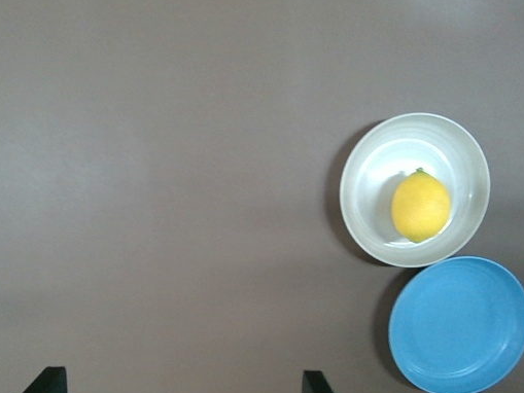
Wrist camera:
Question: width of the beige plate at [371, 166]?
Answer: For the beige plate at [371, 166], the width is 19.7 centimetres.

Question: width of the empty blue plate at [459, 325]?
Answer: For the empty blue plate at [459, 325], the width is 19.8 centimetres.

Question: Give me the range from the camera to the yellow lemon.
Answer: The camera is separated from the yellow lemon by 47.4 centimetres.

